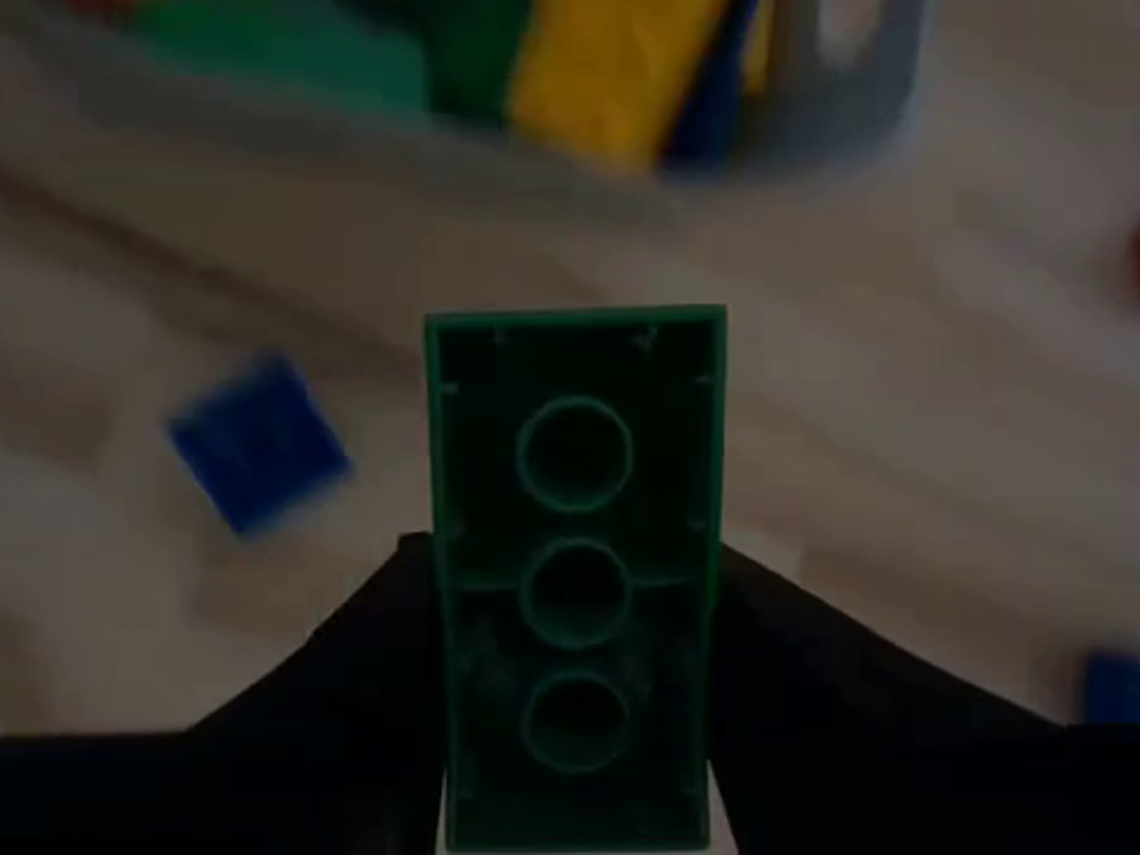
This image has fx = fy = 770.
**In this wrist-camera shot, is the green brick at (573,393) to the right or the left of the small blue brick at (255,442)?**
Right.

**In this gripper camera view, is the small blue brick at (255,442) too wide to fit between fingers that open to 6.5 centimeters? Answer yes or no.**
No.

**Thinking about the small blue brick at (255,442), would the green brick at (573,393) need to go farther away from the camera or closer to the camera to end up in the same spot?**
Farther.

